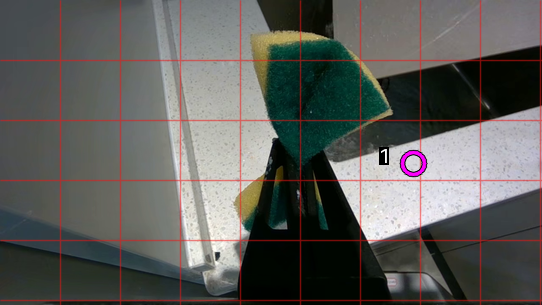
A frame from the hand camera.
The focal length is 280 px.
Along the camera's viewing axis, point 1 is 33 centimeters out.
